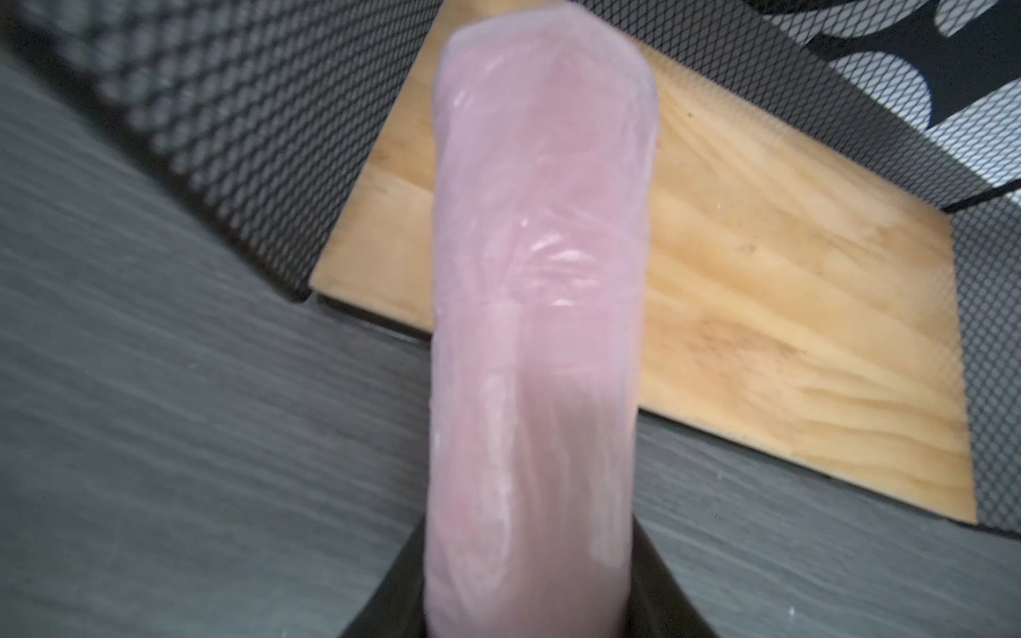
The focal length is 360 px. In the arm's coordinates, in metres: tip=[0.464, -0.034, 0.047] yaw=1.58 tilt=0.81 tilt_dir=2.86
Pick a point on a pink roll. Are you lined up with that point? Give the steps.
Pink roll: pixel (544, 91)
Spot straight below the gripper: (498, 491)
Error right in the image ≈ -0.009 m (as if seen from straight overhead; perspective puts the point's pixel right of the landing spot)
Error up in the image ≈ 0.079 m
Image right, in the arm's axes = (cos(yaw), sin(yaw)) = (cos(1.58), sin(1.58)) = (-0.009, 1.000)
Image up, in the arm's axes = (-sin(yaw), cos(yaw)) = (-1.000, -0.009)
Move = error right × image right + error up × image up = -0.009 × (-0.009, 1.000) + 0.079 × (-1.000, -0.009) = (-0.079, -0.010) m
New position = tip + move = (0.464, -0.034) + (-0.079, -0.010) = (0.385, -0.044) m
Distance to move = √((-0.079)² + (-0.010)²) = 0.080 m
Lined up (within 0.02 m)? 0.080 ≥ 0.02, so no
